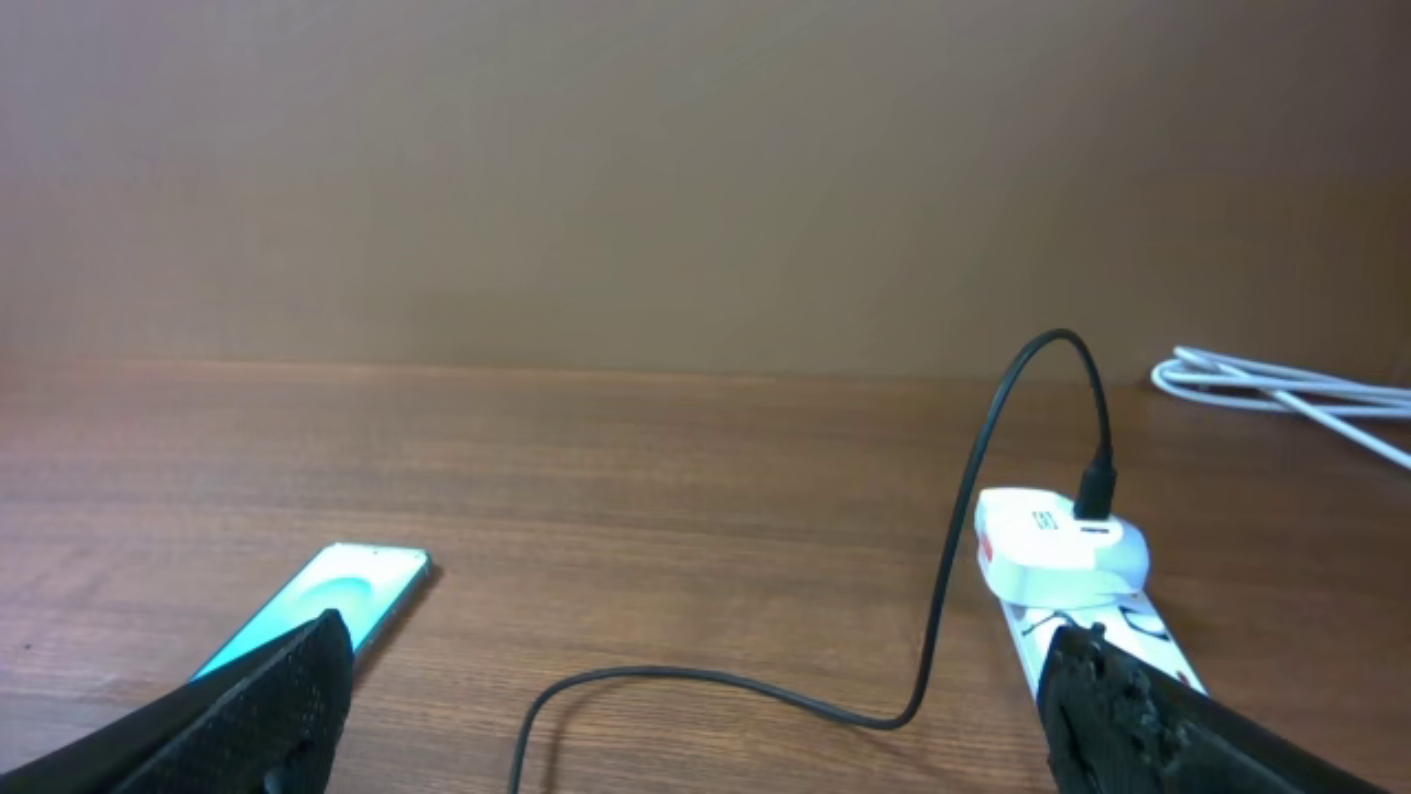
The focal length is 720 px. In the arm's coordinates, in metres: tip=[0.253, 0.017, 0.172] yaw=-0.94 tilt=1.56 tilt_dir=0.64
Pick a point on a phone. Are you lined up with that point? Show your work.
Phone: at (360, 581)
Going straight down, the gripper lands: below the image
Gap right in the image: about -0.184 m
Gap up in the image: about 0.227 m
Image right, in the arm's axes = (cos(yaw), sin(yaw)) = (cos(-0.94), sin(-0.94)) = (0.590, -0.808)
Image up, in the arm's axes = (-sin(yaw), cos(yaw)) = (0.808, 0.590)
Move = gap right * image right + gap up * image up = -0.184 * (0.590, -0.808) + 0.227 * (0.808, 0.590) = (0.075, 0.283) m
New position = tip + move = (0.253, 0.017) + (0.075, 0.283) = (0.328, 0.300) m
Length of the move = sqrt(0.075^2 + 0.283^2) = 0.293 m
Lined up (within 0.02 m)? 0.293 >= 0.02, so no
